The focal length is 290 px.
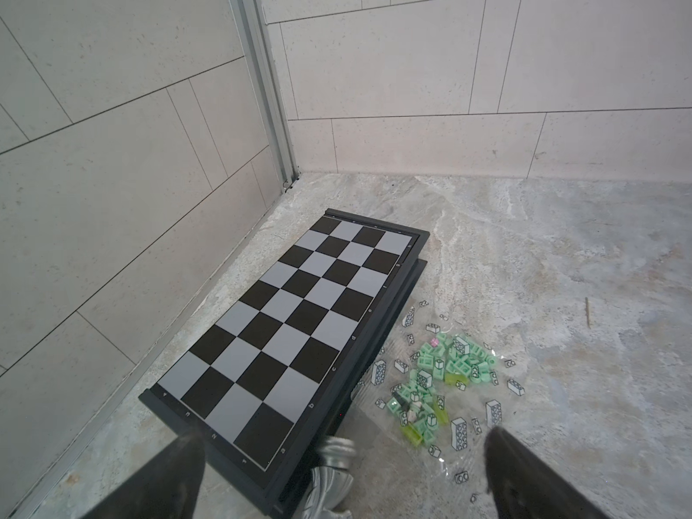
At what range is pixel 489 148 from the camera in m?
0.447

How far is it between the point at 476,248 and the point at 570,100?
9.24 inches

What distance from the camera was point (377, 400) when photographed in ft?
0.692

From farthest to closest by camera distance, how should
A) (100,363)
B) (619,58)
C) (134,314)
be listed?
(619,58) > (134,314) > (100,363)

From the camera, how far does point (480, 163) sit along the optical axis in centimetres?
46.3

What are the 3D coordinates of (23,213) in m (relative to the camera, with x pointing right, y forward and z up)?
(-0.261, 0.233, 0.035)

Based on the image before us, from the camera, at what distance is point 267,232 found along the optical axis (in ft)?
1.296

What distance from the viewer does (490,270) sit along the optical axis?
0.989 feet

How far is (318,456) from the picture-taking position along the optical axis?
0.572 ft

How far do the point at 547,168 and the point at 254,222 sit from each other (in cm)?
46.3

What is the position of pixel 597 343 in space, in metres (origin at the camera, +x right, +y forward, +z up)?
(0.201, 0.231, -0.063)

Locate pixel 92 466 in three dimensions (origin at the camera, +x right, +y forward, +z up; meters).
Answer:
(-0.187, 0.203, -0.143)

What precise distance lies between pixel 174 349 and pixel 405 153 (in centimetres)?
41.6

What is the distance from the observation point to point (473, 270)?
0.997 feet

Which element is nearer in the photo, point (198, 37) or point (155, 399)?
point (155, 399)

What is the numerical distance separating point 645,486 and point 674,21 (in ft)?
1.393

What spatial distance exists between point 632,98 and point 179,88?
1.791 feet

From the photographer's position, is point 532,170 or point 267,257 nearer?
point 267,257

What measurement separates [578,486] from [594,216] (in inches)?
11.35

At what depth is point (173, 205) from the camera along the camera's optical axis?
357 millimetres

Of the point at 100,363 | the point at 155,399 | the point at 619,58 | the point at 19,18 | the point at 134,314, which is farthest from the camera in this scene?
the point at 619,58

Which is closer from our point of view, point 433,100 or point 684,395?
point 684,395

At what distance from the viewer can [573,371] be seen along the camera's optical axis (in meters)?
0.217
